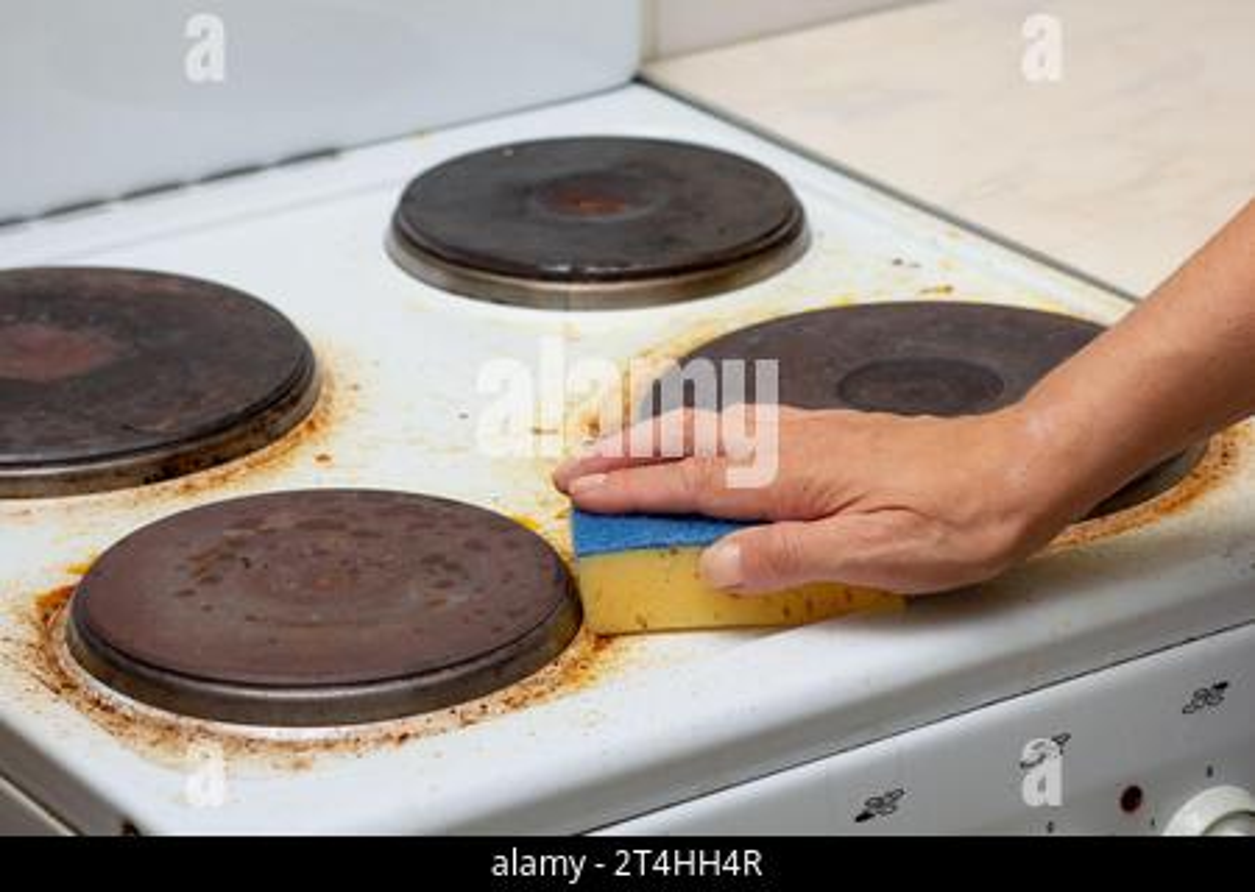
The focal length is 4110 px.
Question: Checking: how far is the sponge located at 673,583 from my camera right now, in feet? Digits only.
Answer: 3.9

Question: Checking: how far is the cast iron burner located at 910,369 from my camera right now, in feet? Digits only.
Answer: 4.3

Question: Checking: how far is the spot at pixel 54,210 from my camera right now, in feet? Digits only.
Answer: 4.8

